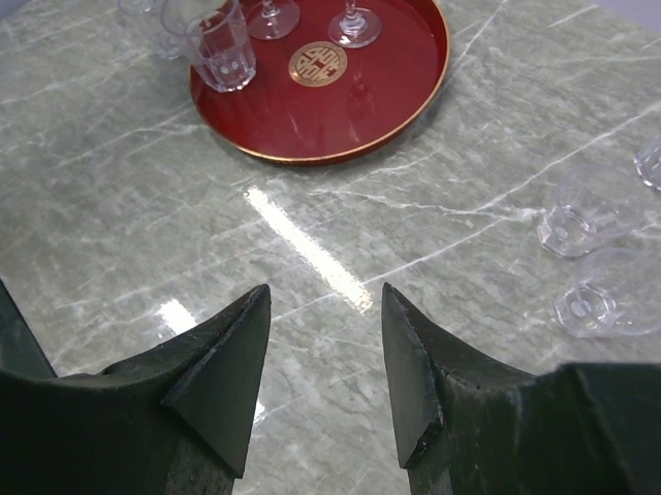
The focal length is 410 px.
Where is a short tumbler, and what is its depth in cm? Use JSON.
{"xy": [210, 30], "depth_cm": 42.2}
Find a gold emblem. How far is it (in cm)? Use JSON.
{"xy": [317, 64], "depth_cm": 48.3}
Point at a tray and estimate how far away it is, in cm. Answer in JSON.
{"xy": [300, 116], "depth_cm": 45.9}
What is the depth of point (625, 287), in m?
0.35
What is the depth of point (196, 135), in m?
0.47
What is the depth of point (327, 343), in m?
0.37
